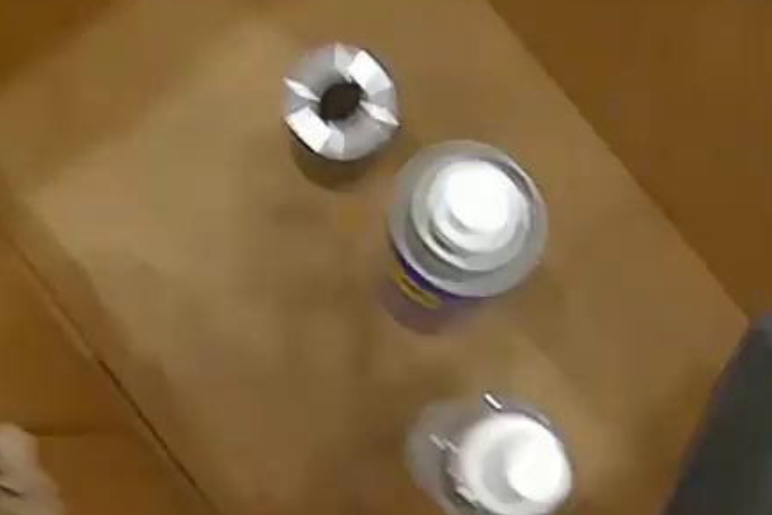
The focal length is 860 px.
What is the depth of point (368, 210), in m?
0.345
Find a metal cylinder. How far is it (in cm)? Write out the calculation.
Position in the image: (472, 213)
Opposite edges: (389, 233), (545, 237)
Apparent size = sqrt((545 - 389)^2 + (237 - 233)^2) = 156 px
Actual size ≈ 4.4 cm
Depth = focal length * actual size / apparent size = 860 * 4.4 / 156 = 24.3 cm
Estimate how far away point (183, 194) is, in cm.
34.6
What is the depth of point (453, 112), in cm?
34.7
